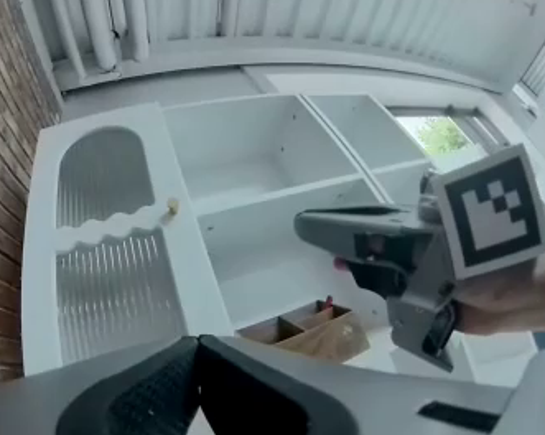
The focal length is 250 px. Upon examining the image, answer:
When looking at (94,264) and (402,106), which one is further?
(402,106)

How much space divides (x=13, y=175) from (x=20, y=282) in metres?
0.28

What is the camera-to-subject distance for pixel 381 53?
6.242 ft

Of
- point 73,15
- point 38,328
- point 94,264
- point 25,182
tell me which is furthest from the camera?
point 73,15

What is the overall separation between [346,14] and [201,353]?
2.20 m

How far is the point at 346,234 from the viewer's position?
0.644 feet

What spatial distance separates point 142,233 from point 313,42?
1.85 metres

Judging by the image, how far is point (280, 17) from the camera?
1.38 m

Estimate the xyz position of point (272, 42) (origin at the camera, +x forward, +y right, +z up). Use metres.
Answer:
(1.427, 0.055, 1.110)

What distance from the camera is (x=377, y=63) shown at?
6.195 ft

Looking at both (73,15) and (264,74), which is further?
(264,74)

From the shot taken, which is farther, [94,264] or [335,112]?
[335,112]

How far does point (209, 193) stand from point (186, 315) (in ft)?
1.52

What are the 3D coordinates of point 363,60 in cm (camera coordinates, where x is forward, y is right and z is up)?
(178.4, 75.1, 118.8)

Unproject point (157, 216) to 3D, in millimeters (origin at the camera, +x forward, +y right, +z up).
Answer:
(364, -181, 2)

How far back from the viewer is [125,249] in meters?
0.38

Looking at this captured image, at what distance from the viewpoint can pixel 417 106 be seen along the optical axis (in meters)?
2.52

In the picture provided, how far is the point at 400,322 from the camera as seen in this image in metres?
0.19

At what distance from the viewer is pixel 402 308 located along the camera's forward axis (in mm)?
190

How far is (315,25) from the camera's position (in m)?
1.55

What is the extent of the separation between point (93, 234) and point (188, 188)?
402 mm

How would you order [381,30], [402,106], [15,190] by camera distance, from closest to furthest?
[15,190] < [381,30] < [402,106]

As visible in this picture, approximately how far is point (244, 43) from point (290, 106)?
0.97m
